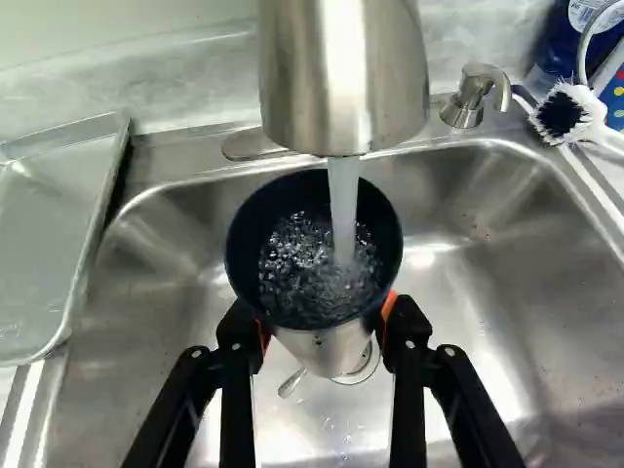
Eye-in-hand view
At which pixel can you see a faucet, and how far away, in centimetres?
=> 341,79, 5.4 cm
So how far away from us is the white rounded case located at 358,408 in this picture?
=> The camera can't see the white rounded case from here.
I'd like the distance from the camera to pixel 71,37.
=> Pixel 71,37 sits about 26.2 cm away.
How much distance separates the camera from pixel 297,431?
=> Depth: 32.9 cm.
